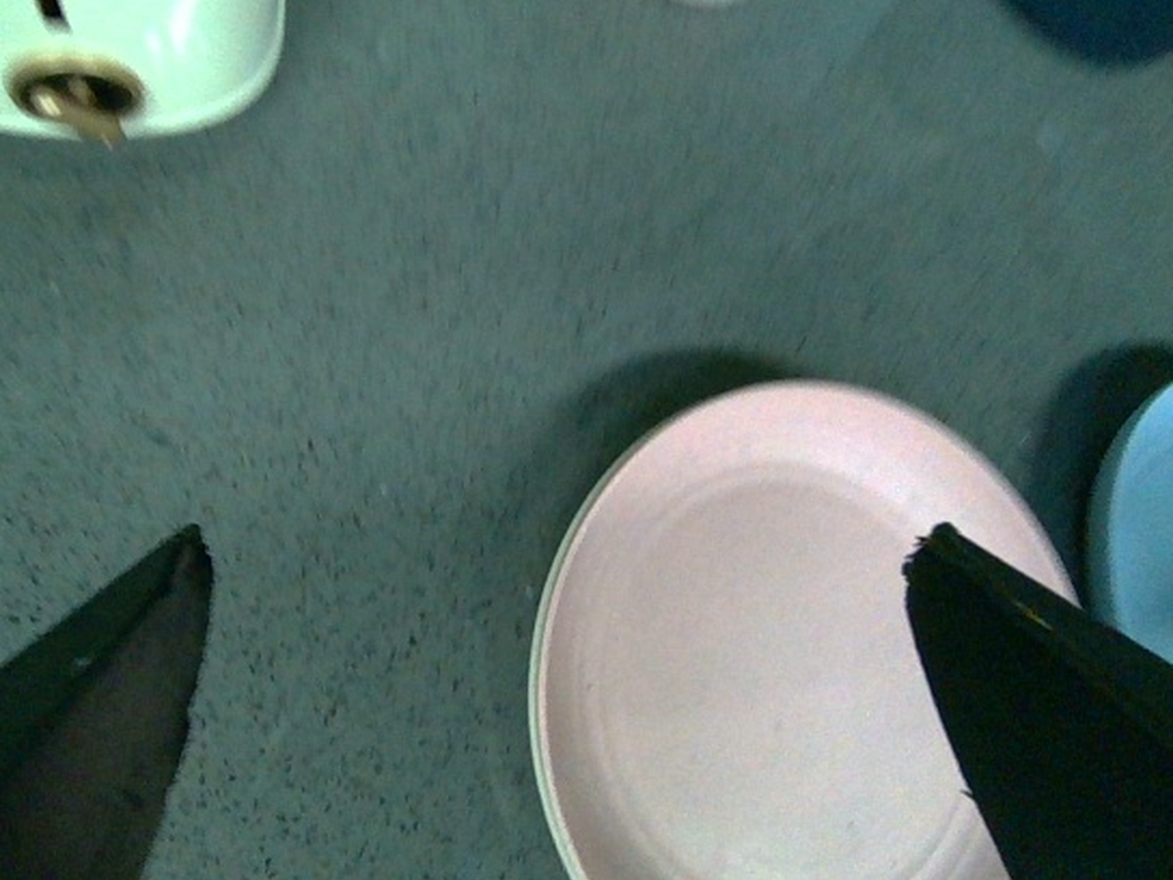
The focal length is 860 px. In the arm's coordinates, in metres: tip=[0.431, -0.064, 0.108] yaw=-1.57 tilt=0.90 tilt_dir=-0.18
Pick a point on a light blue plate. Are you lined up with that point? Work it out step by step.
Light blue plate: at (1133, 499)
Where the gripper would land if it went straight down: (359, 647)
Error right in the picture: about 0.346 m
Error up in the picture: about 0.074 m
Picture right, in the arm's axes = (cos(yaw), sin(yaw)) = (cos(-1.57), sin(-1.57)) = (0.001, -1.000)
Picture up, in the arm's axes = (-sin(yaw), cos(yaw)) = (1.000, 0.001)
Move = error right * picture right + error up * picture up = 0.346 * (0.001, -1.000) + 0.074 * (1.000, 0.001) = (0.074, -0.346) m
New position = tip + move = (0.431, -0.064) + (0.074, -0.346) = (0.505, -0.410) m
Distance to move = sqrt(0.074^2 + (-0.346)^2) = 0.354 m
Lined up (within 0.02 m)? 0.354 >= 0.02, so no
